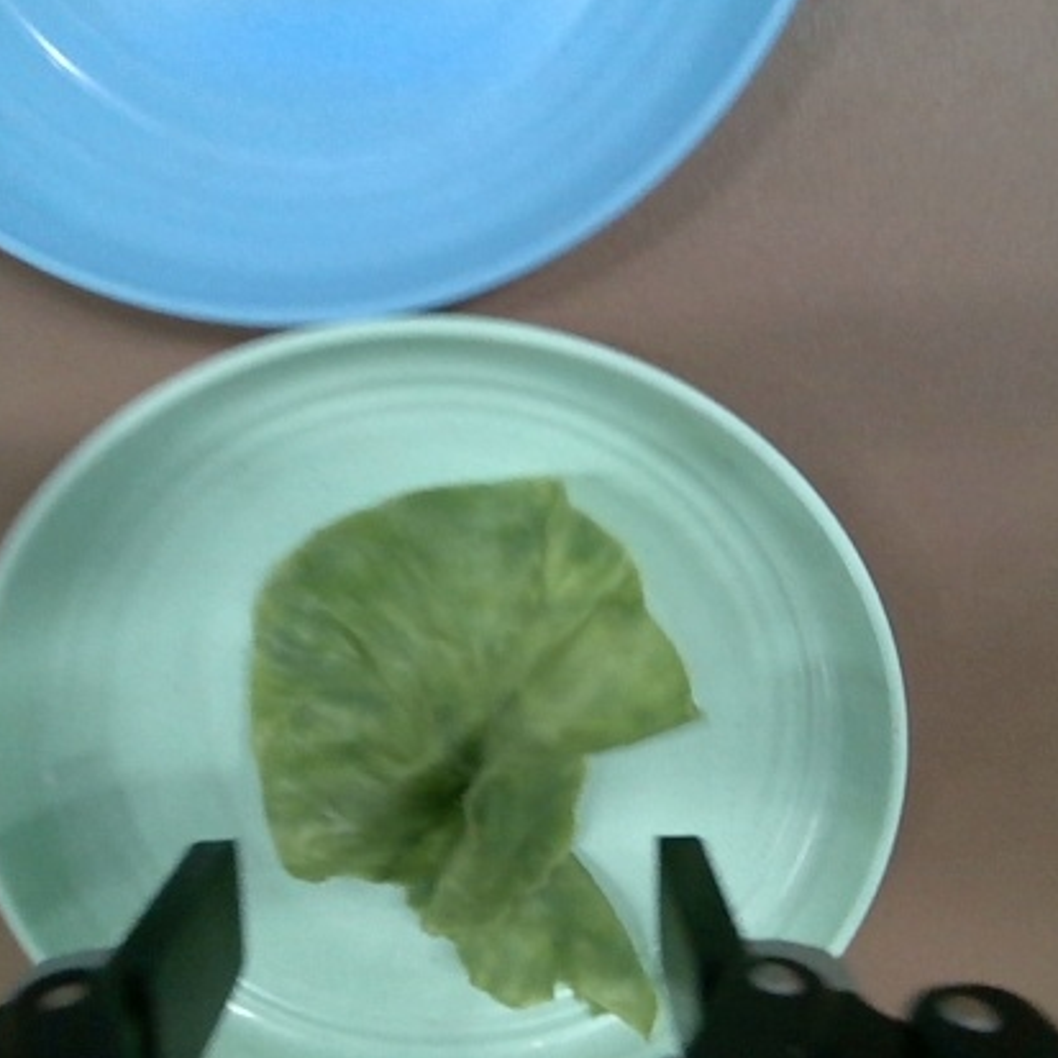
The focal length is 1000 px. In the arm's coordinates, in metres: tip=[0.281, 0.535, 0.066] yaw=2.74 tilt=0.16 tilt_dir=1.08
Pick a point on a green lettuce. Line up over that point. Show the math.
Green lettuce: pixel (462, 641)
Spot straight below the gripper: (465, 733)
Error right in the picture ≈ -0.001 m
Error up in the picture ≈ 0.020 m
Picture right, in the arm's axes = (cos(yaw), sin(yaw)) = (cos(2.74), sin(2.74)) = (-0.920, 0.391)
Picture up, in the arm's axes = (-sin(yaw), cos(yaw)) = (-0.391, -0.920)
Move = error right × picture right + error up × picture up = -0.001 × (-0.920, 0.391) + 0.020 × (-0.391, -0.920) = (-0.007, -0.019) m
Goal = tip + move = (0.281, 0.535) + (-0.007, -0.019) = (0.274, 0.516) m
Distance to move = √((-0.007)² + (-0.019)²) = 0.02025 m
Already lined up (within 0.02 m)? 0.02025 ≥ 0.02, so no
